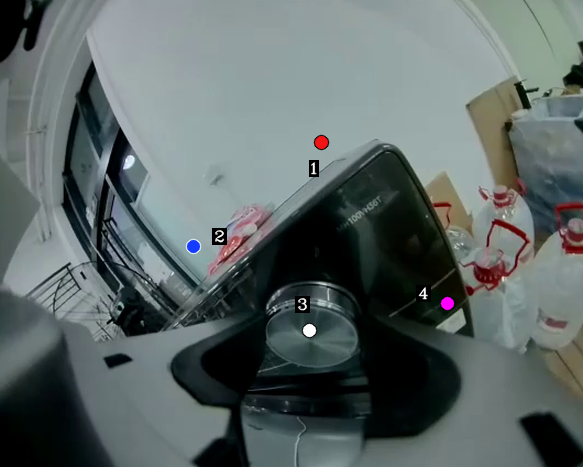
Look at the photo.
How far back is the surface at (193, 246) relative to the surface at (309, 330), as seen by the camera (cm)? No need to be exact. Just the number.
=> 148
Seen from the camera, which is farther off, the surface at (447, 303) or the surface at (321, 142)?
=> surface at (321, 142)
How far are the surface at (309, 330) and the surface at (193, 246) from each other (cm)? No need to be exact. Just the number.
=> 179
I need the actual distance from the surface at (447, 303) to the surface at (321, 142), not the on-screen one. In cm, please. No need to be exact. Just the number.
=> 79
